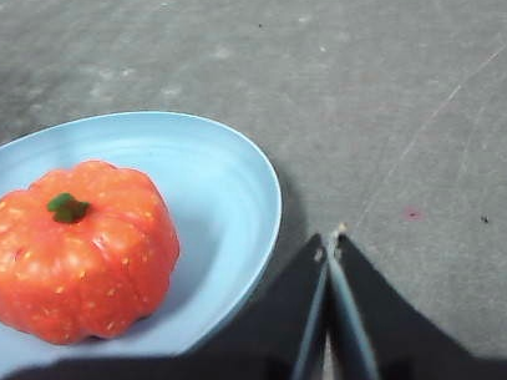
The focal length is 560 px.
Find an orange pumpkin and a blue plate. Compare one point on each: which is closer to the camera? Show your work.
Orange pumpkin: pixel (79, 248), depth: about 22.0 cm
Blue plate: pixel (217, 185), depth: about 32.3 cm
Compare the depths: 22.0 < 32.3
Answer: orange pumpkin
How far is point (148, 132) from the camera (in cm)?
35.0
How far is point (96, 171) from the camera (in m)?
0.254
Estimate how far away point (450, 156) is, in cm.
33.2
